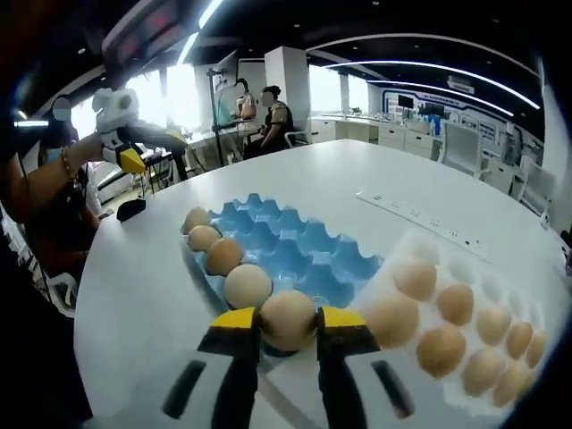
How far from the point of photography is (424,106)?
342.7 centimetres

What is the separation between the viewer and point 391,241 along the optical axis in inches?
9.26

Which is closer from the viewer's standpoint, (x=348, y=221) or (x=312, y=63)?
(x=348, y=221)

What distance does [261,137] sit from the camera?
228.5cm

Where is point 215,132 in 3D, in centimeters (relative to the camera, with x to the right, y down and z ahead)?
(-68.1, -81.8, 153.2)

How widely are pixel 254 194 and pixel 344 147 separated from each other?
1.971 feet

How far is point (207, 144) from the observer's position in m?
1.776

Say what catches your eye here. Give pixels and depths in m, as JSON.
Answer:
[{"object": "white tray", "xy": [420, 255], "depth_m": 0.166}, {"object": "tan egg", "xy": [288, 318], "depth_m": 0.096}]

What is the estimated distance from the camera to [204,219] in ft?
0.793

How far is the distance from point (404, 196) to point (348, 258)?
0.261 meters

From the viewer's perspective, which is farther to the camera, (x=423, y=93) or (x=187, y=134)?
(x=423, y=93)

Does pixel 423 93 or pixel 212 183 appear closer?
pixel 212 183

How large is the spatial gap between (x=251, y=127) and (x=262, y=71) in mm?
3280

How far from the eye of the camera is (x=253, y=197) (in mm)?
311

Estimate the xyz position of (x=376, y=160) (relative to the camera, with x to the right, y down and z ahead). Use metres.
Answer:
(0.302, -0.204, 0.570)

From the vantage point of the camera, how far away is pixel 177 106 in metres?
2.964

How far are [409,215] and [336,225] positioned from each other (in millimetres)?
143

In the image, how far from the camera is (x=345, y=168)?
19.79 inches
